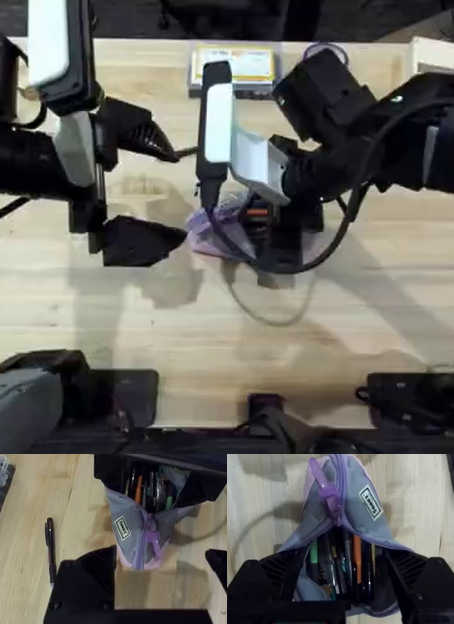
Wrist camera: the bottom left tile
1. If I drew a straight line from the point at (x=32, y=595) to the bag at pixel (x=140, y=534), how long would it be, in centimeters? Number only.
23.1
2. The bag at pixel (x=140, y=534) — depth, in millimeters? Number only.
302
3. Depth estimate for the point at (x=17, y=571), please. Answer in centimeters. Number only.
38.4
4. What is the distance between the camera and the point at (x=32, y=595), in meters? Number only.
0.369
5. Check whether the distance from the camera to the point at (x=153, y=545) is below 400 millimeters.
yes
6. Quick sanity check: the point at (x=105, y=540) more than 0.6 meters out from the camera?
no
